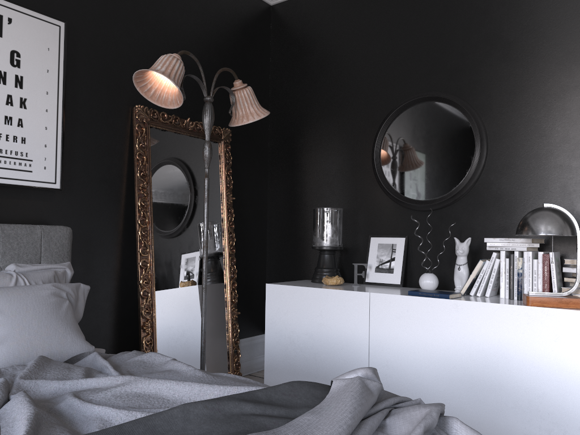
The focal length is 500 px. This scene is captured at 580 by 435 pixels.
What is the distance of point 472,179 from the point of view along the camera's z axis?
3665 millimetres

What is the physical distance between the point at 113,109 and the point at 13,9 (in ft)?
2.72

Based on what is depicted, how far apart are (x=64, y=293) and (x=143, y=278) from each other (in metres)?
0.94

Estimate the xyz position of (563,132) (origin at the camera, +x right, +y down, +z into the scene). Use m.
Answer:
(1.83, -0.64, 3.36)

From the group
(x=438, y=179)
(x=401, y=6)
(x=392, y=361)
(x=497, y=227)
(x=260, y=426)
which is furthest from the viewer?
(x=401, y=6)

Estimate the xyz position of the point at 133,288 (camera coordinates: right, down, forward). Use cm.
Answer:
(-113, 44, 364)

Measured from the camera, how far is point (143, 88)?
10.0 ft

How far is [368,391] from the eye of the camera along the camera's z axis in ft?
5.32

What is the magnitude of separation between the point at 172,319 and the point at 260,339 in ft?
4.11

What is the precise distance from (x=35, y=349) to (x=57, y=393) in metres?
0.60

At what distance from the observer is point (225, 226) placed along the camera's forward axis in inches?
167

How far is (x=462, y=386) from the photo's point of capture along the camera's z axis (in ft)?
10.1

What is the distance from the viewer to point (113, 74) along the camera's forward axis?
11.5 feet

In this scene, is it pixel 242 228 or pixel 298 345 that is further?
pixel 242 228

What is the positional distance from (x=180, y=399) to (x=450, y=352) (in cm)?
195

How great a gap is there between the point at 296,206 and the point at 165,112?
1.48 m

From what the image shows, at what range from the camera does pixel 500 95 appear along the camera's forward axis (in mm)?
3609

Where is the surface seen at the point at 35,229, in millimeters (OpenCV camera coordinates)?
(-1480, 12, 2919)

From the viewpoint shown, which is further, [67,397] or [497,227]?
[497,227]

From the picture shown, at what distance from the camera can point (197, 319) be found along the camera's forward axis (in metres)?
3.92

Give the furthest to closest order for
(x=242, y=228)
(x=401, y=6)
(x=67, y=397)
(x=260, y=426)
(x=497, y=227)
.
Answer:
(x=242, y=228) → (x=401, y=6) → (x=497, y=227) → (x=67, y=397) → (x=260, y=426)

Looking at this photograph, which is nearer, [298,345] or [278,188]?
[298,345]

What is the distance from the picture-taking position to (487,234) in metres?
3.63
